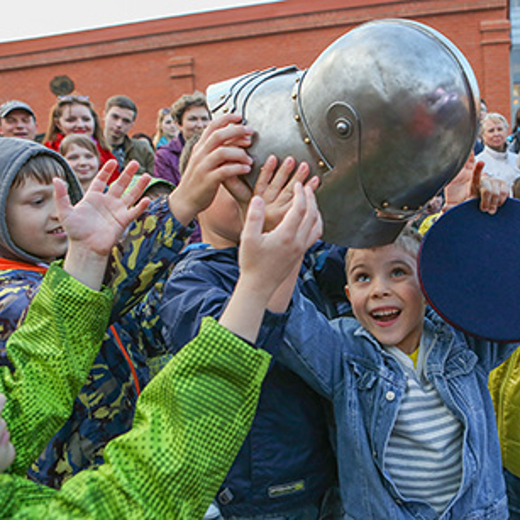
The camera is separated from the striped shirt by 109.1 cm.
